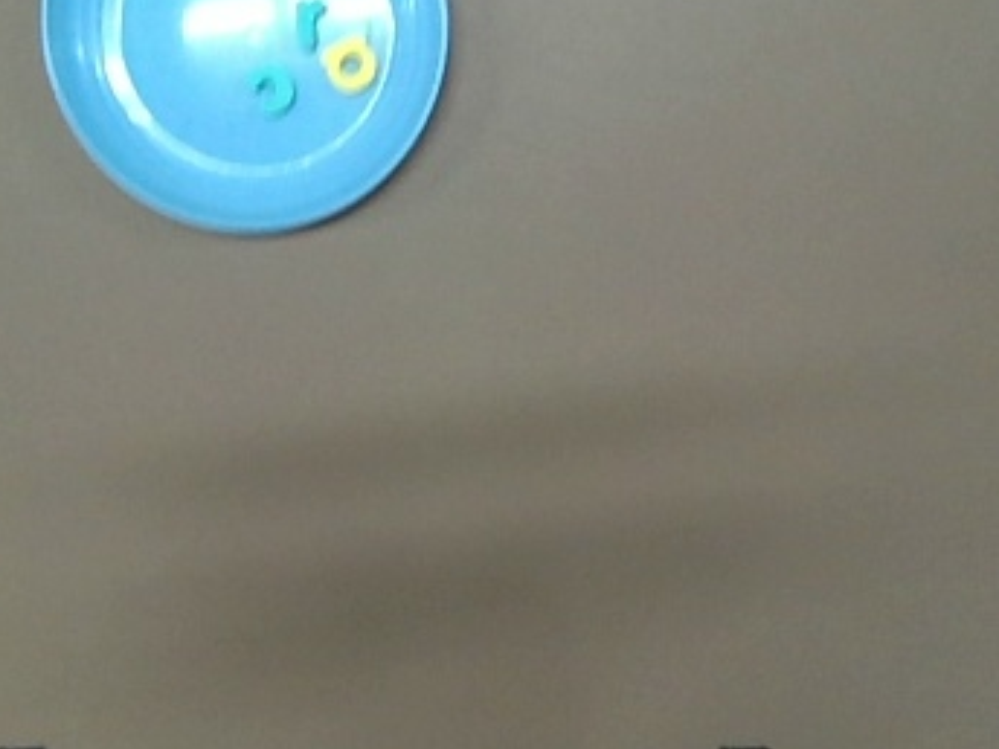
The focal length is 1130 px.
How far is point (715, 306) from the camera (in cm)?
59.5
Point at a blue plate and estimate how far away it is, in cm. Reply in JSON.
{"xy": [248, 1], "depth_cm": 55.8}
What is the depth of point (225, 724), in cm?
63.3
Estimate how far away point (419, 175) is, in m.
0.58
